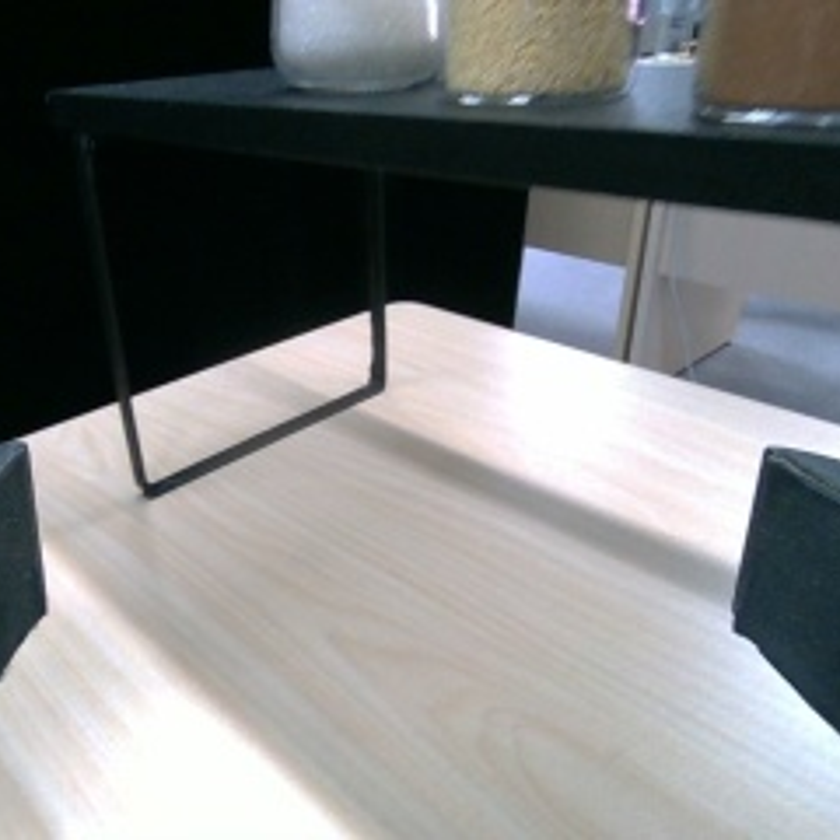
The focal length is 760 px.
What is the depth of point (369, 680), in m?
0.32
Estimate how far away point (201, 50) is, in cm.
126.4
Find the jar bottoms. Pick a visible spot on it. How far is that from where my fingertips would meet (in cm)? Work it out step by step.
Where the fingertips would meet: pixel (374, 465), depth ≈ 11.2 cm
Jar bottoms: pixel (544, 47), depth ≈ 20.8 cm
Forward = object depth - fingertip depth = 20.8 - 11.2 = 9.6 cm
Right of the fingertips ≈ 5.4 cm
Down from the fingertips ≈ -10.9 cm
Total distance = √(forward² + right² + down²) = √(9.6² + 5.4² + (-10.9)²) = 15.5 cm
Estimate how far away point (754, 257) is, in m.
1.55
